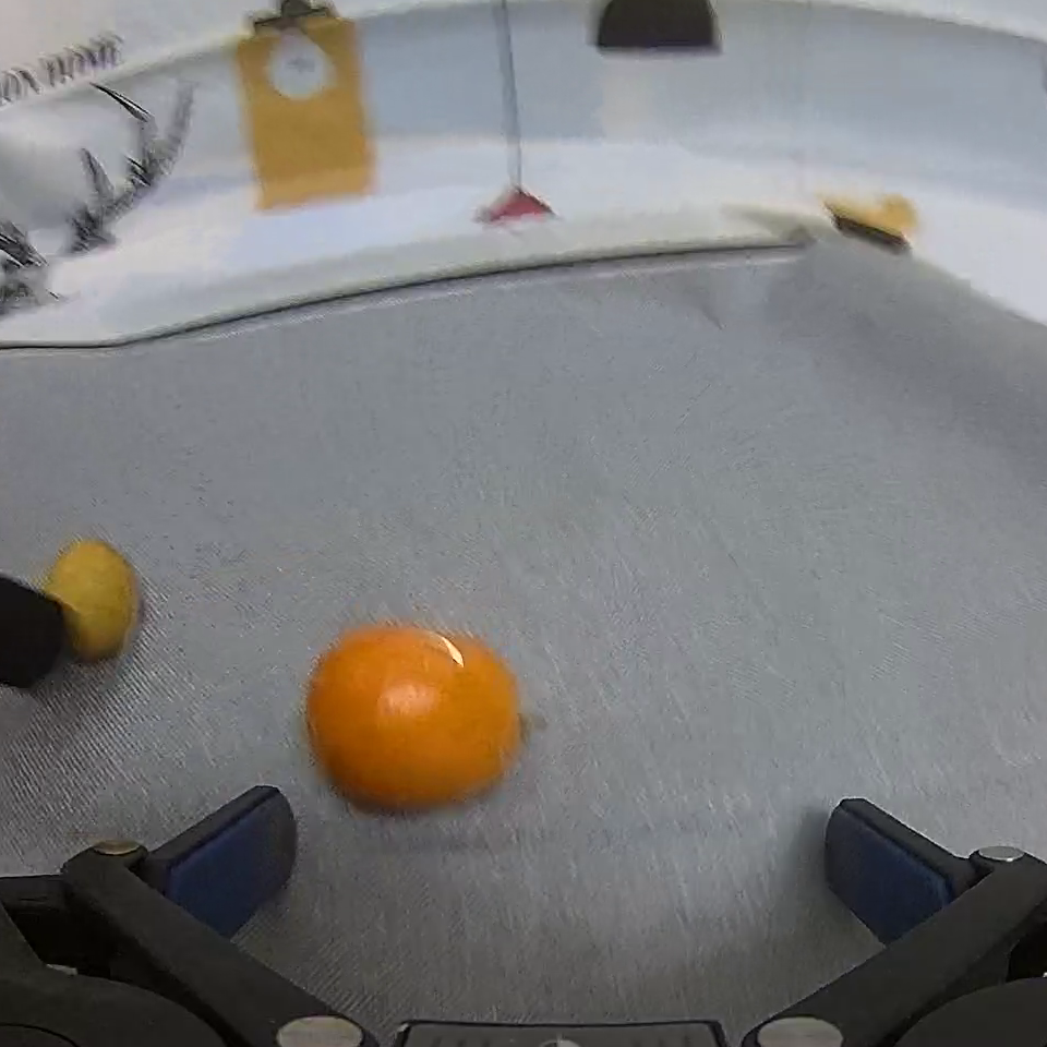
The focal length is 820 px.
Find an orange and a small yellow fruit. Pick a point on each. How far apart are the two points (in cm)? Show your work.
Orange: pixel (414, 712), depth ≈ 13.1 cm
Small yellow fruit: pixel (93, 584), depth ≈ 15.9 cm
Offset across the image ≈ 8.3 cm
Depth offset = 15.9 − 13.1 = 2.8 cm
Straight-line distance = √(offset across the image² + depth offset²) = √(8.3² + 2.8²) = 8.8 cm
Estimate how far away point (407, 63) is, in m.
0.306
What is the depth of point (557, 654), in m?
0.164
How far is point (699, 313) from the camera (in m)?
0.252
